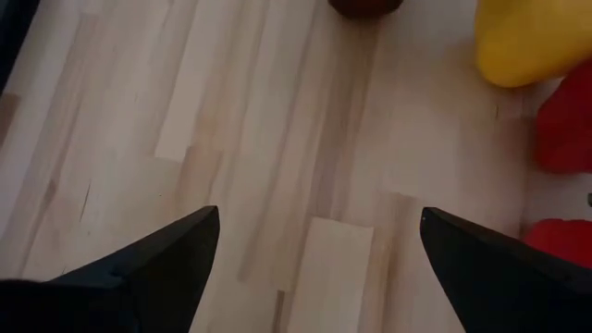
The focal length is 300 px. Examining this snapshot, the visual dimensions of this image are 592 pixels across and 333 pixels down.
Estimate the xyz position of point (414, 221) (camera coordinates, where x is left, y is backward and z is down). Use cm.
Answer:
(-7.7, -19.6, 3.4)

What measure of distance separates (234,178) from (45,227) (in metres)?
0.135

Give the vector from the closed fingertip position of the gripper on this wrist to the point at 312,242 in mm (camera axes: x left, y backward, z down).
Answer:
(1, -87, 29)

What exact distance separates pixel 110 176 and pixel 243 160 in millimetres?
95

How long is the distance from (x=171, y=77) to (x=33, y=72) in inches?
4.30

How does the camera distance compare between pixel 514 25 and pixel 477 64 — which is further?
pixel 477 64

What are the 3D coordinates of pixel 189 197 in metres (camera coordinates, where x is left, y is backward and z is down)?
(0.075, -0.205, 0.019)

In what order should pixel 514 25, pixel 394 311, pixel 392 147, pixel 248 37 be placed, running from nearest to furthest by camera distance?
pixel 514 25, pixel 394 311, pixel 392 147, pixel 248 37

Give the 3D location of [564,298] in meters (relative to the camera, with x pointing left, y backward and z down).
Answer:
(-0.051, -0.056, 0.024)

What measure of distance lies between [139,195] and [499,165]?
248 mm

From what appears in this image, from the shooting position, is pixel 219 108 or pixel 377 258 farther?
pixel 219 108

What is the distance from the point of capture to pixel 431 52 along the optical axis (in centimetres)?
21.9

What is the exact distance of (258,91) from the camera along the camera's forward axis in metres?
0.218

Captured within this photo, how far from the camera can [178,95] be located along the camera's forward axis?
22.0 centimetres

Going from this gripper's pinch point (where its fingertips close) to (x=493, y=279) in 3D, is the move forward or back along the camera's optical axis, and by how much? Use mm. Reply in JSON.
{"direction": "back", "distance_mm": 36}

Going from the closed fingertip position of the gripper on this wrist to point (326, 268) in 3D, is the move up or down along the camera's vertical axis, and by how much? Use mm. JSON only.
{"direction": "down", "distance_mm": 45}

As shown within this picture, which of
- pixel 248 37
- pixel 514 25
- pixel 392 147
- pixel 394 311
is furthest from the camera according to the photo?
pixel 248 37

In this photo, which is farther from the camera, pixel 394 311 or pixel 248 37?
pixel 248 37

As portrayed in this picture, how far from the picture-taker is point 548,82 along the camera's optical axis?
21.0 cm

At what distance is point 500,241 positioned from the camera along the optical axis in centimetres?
7.6

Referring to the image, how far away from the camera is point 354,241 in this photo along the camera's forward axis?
19.5 centimetres

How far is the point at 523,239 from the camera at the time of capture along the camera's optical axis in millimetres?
191

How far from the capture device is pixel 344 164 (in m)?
0.205

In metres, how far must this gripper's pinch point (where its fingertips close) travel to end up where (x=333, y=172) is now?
0.098

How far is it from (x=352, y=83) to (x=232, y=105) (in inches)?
3.48

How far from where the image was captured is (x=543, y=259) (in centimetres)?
6.8

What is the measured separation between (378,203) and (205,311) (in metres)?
0.132
